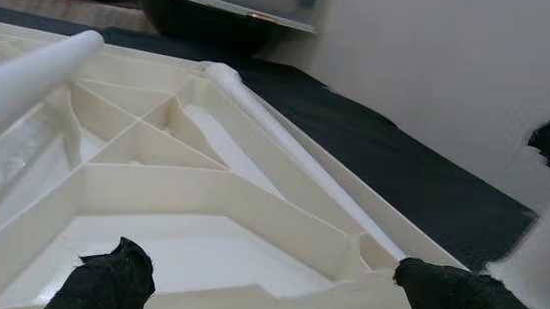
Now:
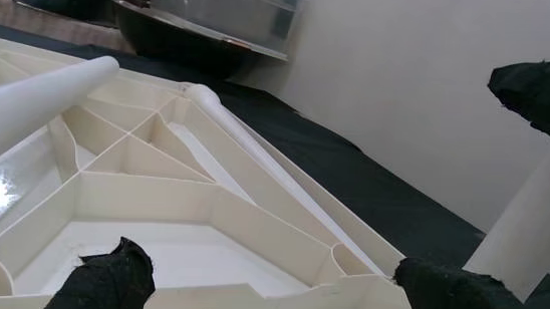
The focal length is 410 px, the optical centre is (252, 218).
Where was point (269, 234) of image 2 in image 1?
[290, 223]
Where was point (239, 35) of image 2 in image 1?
[264, 9]
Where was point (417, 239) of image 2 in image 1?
[456, 222]
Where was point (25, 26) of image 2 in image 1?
[50, 12]
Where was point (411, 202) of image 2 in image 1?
[451, 180]
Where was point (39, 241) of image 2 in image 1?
[39, 240]
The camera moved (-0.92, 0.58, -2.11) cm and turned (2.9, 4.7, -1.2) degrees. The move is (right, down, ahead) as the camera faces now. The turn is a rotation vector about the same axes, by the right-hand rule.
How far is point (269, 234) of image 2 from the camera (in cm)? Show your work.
Match in image 1: (290, 223)
Lens distortion: small
Without the rotation = (290, 223) rotated by (-2.9, -4.7, 1.2) degrees = (256, 244)
Parallax in x = 256 - 269 = -13 px
Pixels from centre = 256 - 252 = 4 px
Depth = (focal length * move right - pixels from centre * move ahead) / parallax = (410 * (-0.92) - 4 * (-2.11)) / (-13) = (-377.2 - (-8.44)) / (-13) = -368.76 / (-13) = 28.4 cm
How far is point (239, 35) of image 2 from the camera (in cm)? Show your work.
Match in image 1: (264, 9)
Lens distortion: small
Without the rotation = (264, 9) rotated by (-2.9, -4.7, 1.2) degrees = (235, 34)
Parallax in x = 235 - 239 = -4 px, too small to triangulate
Depth: about 88.6 cm
